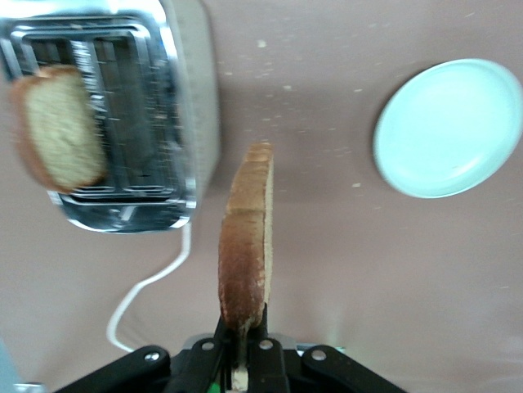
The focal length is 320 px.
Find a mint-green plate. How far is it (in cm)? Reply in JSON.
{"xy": [449, 127], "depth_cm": 45.6}
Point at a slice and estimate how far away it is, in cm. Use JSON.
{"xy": [60, 151], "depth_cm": 27.3}
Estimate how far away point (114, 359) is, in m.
0.734
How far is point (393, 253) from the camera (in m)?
0.573
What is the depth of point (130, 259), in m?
0.590
